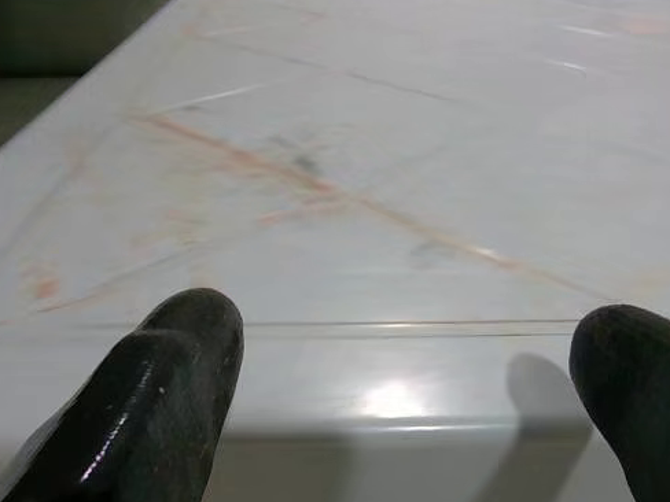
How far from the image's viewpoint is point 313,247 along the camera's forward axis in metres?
0.169

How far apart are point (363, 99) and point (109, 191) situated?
0.136 metres

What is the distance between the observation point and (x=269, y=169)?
0.696 feet

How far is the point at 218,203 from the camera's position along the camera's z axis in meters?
0.190

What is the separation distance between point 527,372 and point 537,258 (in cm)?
5.0

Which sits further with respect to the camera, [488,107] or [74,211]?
[488,107]

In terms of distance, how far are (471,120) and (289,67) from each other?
0.381 feet

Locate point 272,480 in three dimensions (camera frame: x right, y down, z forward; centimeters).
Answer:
(-1.3, 4.9, 11.7)

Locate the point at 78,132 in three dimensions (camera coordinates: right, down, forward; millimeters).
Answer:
(-104, -48, 235)

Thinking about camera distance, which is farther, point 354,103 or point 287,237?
point 354,103

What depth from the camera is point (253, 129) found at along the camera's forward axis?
0.243m

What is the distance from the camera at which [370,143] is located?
234mm

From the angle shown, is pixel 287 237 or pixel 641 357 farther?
pixel 287 237

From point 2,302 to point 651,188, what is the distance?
21.5cm

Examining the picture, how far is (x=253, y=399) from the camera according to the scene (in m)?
0.119

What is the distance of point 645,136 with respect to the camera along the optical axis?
9.78 inches

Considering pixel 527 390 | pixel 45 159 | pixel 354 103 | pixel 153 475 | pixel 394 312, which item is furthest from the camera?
pixel 354 103

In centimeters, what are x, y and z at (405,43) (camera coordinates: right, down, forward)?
(4.8, -14.1, 38.2)

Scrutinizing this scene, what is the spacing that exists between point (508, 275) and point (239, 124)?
14.1 cm

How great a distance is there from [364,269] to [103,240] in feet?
0.254

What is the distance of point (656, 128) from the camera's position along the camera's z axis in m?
0.257

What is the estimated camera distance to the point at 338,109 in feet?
0.876

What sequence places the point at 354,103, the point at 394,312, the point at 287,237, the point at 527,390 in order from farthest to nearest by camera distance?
the point at 354,103 > the point at 287,237 > the point at 394,312 > the point at 527,390
